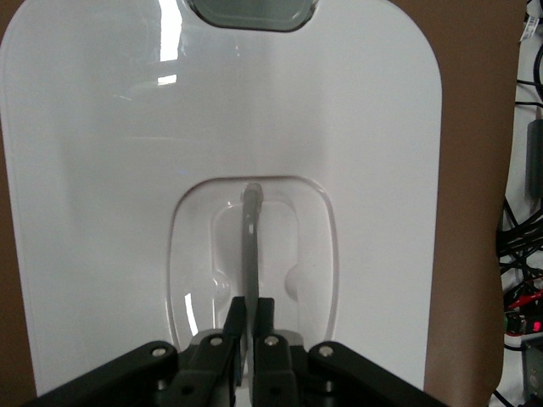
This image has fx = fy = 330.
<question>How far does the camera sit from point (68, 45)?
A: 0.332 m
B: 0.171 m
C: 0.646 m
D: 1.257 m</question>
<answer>B</answer>
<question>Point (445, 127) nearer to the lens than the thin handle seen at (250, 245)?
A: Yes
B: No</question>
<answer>B</answer>
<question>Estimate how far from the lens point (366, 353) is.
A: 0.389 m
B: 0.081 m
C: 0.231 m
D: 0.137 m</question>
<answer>C</answer>
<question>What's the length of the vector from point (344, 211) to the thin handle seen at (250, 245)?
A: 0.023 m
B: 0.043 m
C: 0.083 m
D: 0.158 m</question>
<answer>C</answer>
